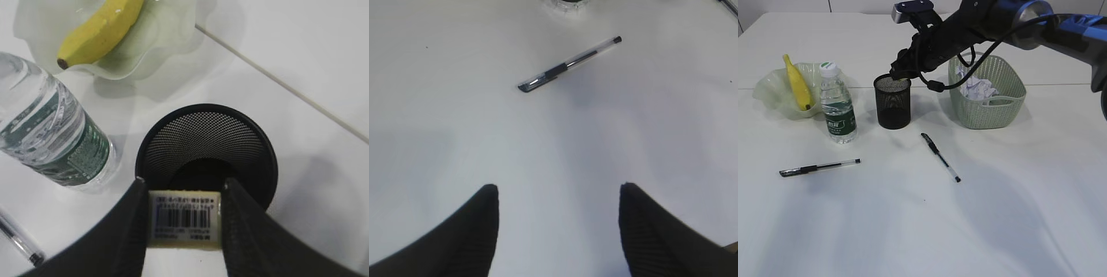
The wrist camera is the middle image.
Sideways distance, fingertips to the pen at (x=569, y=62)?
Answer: Best guess: 1.7 centimeters to the right.
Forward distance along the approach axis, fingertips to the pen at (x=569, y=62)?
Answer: That'd be 27.9 centimeters.
